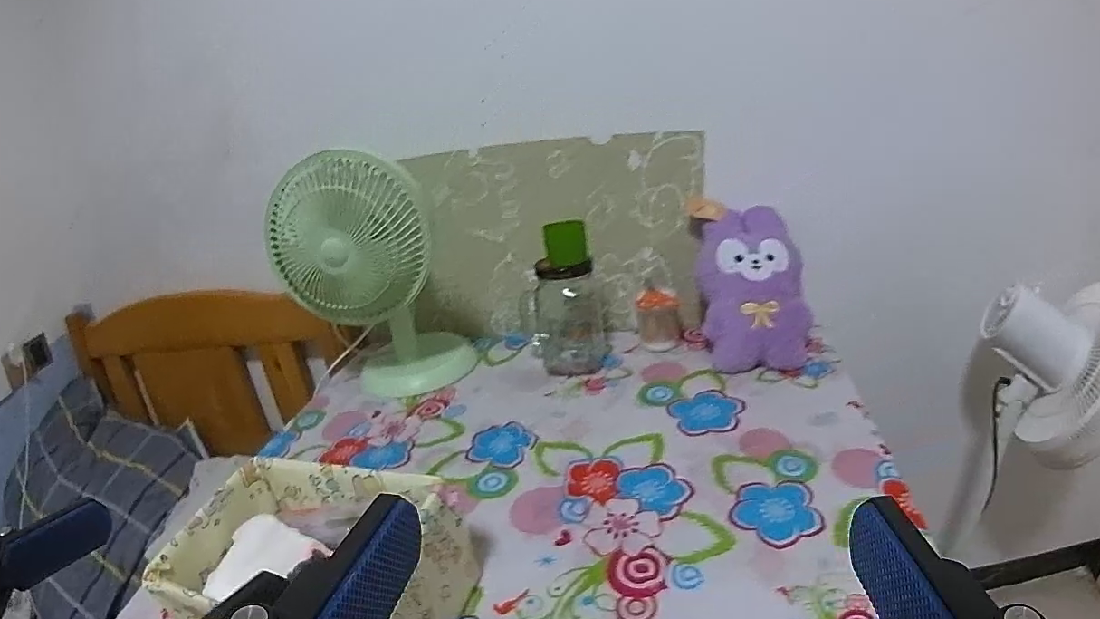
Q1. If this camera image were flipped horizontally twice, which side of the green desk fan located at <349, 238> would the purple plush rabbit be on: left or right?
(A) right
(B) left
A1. A

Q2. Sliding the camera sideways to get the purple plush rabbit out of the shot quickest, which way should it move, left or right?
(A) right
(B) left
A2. B

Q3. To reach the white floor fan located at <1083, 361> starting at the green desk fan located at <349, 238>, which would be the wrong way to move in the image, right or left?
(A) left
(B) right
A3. A

